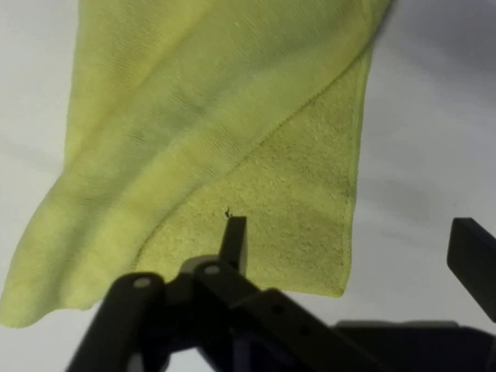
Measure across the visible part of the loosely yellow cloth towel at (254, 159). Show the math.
Physical size ≈ 17.7 cm
Edges: (67, 131), (355, 175)
Size in pixels = √((355 - 67)² + (175 - 131)²) = 291 px
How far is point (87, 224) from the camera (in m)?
0.257
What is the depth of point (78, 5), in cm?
22.0
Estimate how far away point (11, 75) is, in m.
0.241
